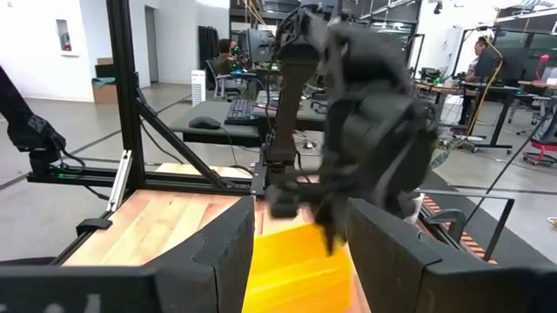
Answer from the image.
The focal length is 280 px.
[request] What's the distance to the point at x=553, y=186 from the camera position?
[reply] Approximately 299.6 centimetres.
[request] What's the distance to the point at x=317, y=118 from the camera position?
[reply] Approximately 105.8 centimetres.
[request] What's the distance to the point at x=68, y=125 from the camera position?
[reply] Approximately 376.4 centimetres.
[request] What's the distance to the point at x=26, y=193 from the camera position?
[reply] Approximately 227.1 centimetres.
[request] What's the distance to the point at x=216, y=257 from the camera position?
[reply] Approximately 6.1 centimetres.
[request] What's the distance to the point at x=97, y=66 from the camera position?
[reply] Approximately 485.4 centimetres.
